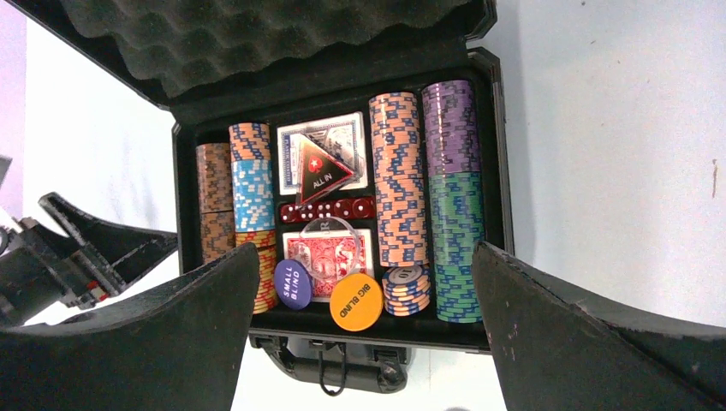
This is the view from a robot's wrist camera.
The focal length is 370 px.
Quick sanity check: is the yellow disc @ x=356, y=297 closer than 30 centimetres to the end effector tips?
Yep

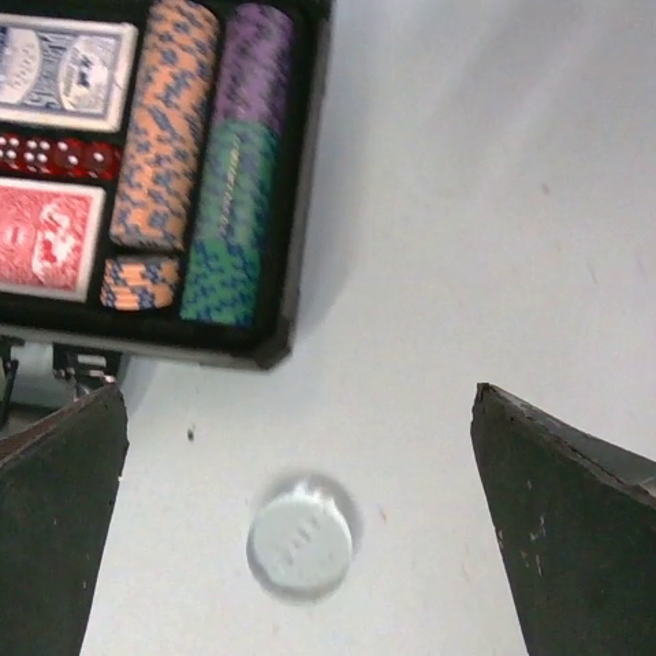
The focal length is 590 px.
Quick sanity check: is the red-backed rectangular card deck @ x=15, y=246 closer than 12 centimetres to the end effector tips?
Nope

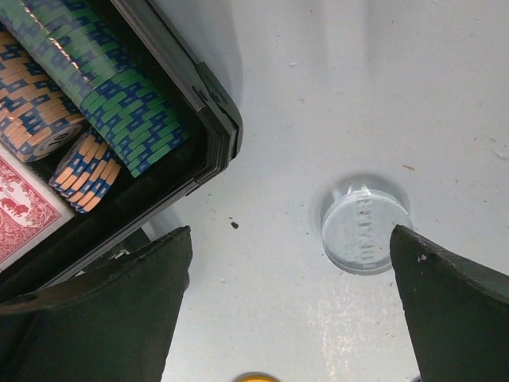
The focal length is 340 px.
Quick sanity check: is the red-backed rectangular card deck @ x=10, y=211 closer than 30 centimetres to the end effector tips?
Yep

